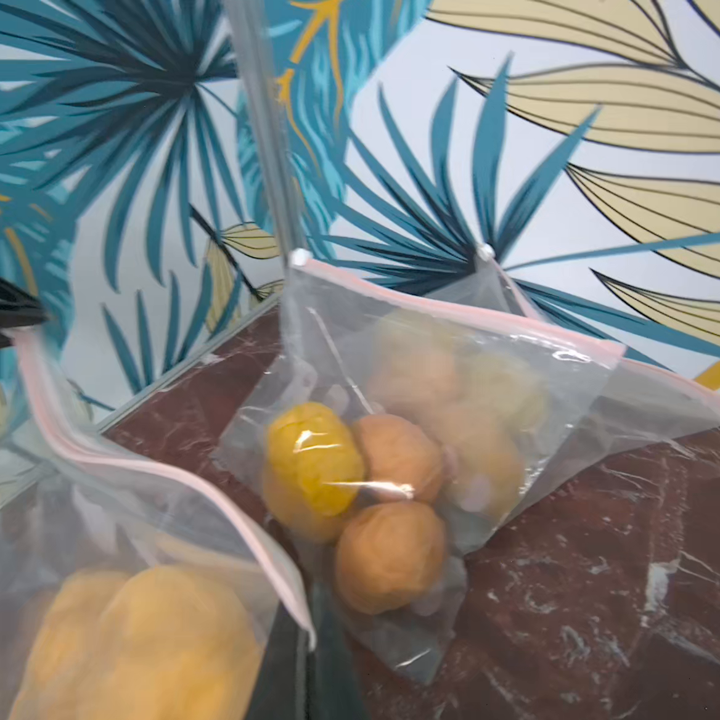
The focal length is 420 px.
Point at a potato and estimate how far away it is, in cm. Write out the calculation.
Position in the image: (405, 458)
Opposite edges: (390, 415), (412, 499)
Span in the image = √((412 − 390)² + (499 − 415)²) = 87 px
True span ≈ 5.9 cm
Depth = focal length × true span ÷ span in the image = 420 × 5.9 ÷ 87 = 28.5 cm
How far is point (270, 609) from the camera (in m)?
0.167
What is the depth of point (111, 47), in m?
0.421
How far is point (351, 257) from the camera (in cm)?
61.1
